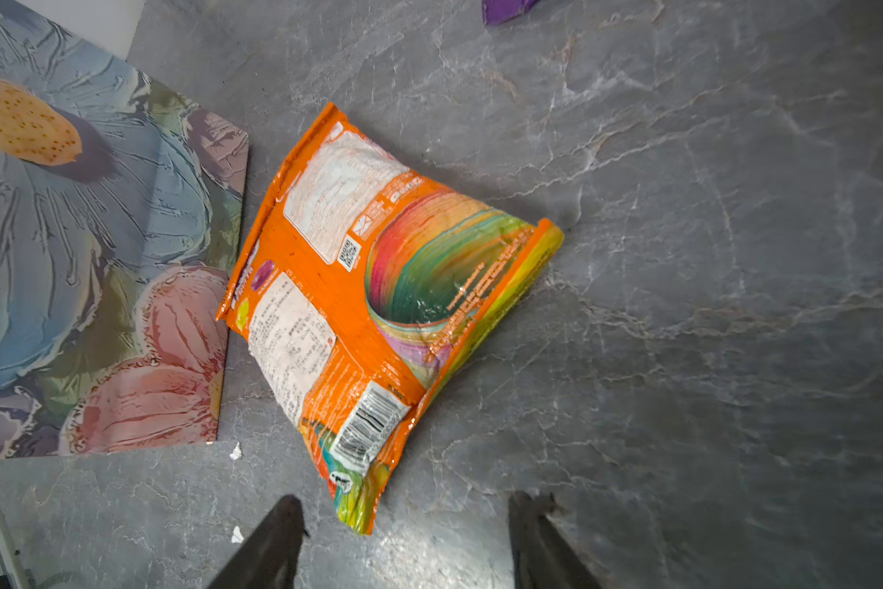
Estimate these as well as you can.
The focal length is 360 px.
Input: Please report the left/right offset of the orange snack packet near (382, 270) from the gripper. I need it in centimeters. Use signs: + is right.
Output: -0.5
Input: How much further along its pointing direction must the tool tip go to reach the level of the orange snack packet near (382, 270)? I need it in centimeters.
Output: 7.1
